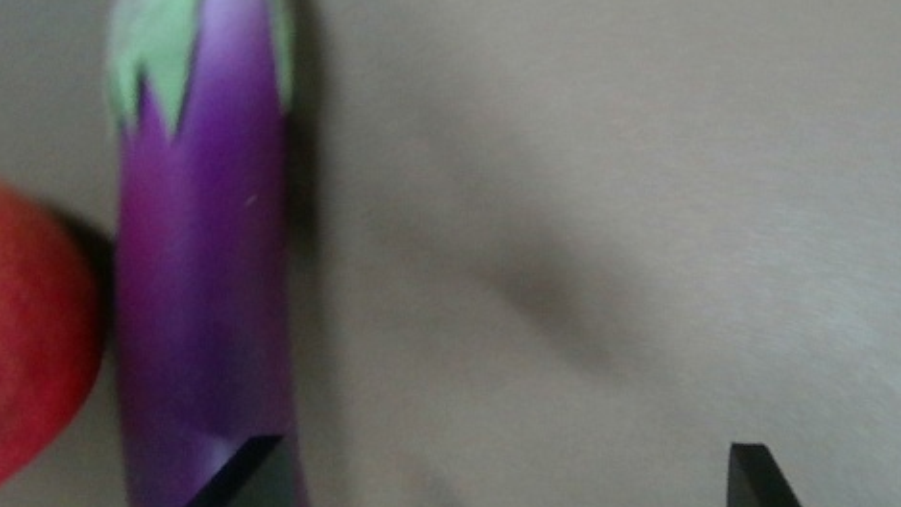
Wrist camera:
> For someone standing behind the camera and looking the same way, is the purple eggplant seen at (198, 41) to their right or left?
left
> Suppose someone exchanges the positions of the purple eggplant seen at (198, 41) and the apple seen at (20, 315); where would the apple seen at (20, 315) sit relative to the purple eggplant seen at (198, 41) in the photo, left or right?
right
